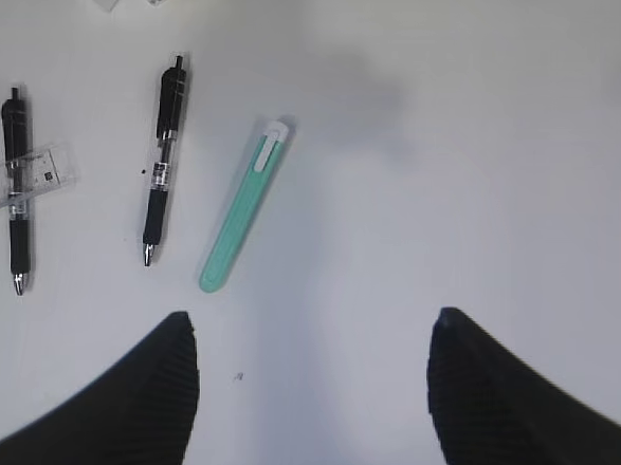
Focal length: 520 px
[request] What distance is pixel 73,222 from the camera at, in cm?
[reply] 37.7
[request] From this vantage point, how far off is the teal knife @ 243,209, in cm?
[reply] 35.2
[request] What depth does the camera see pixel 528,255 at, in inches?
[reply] 13.5
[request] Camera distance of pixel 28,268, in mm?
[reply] 377
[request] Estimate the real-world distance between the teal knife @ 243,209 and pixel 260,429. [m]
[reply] 0.155
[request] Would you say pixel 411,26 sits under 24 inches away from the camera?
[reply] yes
